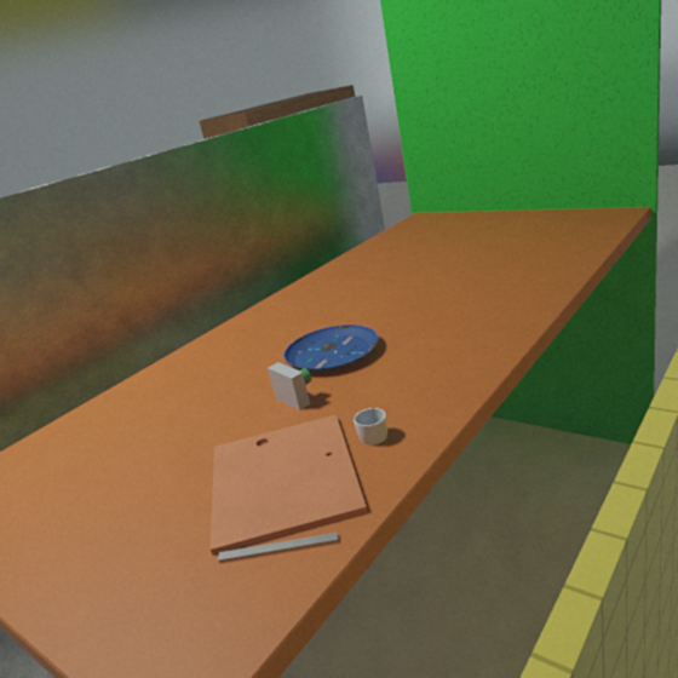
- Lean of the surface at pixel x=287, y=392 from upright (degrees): 0°
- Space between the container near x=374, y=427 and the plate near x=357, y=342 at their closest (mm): 173 mm
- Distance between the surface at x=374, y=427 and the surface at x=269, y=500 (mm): 158 mm
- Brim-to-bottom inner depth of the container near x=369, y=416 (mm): 26 mm
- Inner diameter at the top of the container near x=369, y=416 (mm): 38 mm
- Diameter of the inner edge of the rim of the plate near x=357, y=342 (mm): 159 mm
